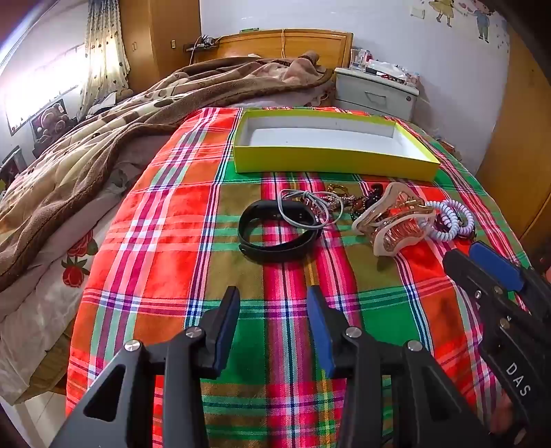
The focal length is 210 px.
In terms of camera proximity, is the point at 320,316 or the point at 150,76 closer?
the point at 320,316

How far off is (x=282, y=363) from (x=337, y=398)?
0.041 metres

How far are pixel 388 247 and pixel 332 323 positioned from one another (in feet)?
0.321

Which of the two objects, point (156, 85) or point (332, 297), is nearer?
point (332, 297)

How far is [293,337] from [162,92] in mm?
1178

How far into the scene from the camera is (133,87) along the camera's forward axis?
1.482 m

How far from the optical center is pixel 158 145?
41.8 cm

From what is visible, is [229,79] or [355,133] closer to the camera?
[355,133]

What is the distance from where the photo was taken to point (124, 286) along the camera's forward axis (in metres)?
0.137

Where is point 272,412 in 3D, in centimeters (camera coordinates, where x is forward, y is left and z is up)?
(8.8, 0.0, -9.8)

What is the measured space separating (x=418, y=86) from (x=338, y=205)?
137.8 cm

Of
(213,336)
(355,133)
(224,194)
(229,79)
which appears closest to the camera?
(213,336)

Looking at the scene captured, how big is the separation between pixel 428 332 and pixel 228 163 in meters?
0.270

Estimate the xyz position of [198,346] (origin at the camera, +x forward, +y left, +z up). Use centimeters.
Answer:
(7.1, 2.9, -4.2)

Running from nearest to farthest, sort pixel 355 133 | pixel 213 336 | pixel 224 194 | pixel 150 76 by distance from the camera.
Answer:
pixel 213 336 → pixel 224 194 → pixel 355 133 → pixel 150 76

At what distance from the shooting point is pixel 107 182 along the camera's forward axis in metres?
0.335

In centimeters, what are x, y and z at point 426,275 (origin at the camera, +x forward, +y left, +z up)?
(14.1, -12.9, -3.2)

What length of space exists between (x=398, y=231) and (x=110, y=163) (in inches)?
19.78

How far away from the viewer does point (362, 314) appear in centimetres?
12.8

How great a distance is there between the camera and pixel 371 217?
0.487ft

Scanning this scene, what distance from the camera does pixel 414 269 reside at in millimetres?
146

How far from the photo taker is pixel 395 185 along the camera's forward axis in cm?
15.0

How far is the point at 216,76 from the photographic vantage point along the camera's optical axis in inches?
34.06
